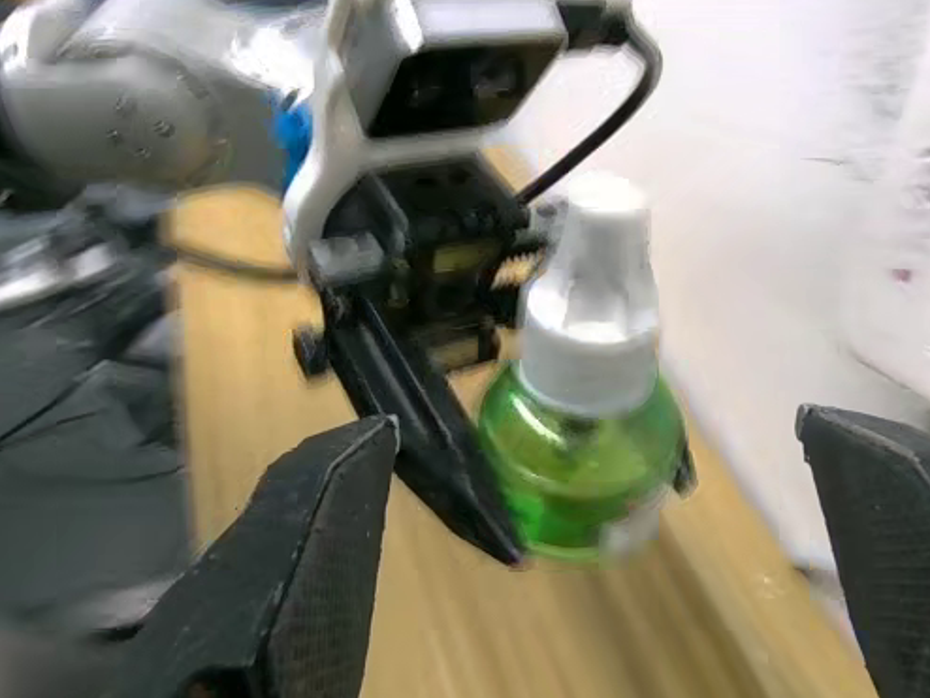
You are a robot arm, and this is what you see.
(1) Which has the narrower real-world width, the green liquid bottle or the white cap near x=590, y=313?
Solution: The white cap.
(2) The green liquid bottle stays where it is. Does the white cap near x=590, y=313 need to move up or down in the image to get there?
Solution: Down.
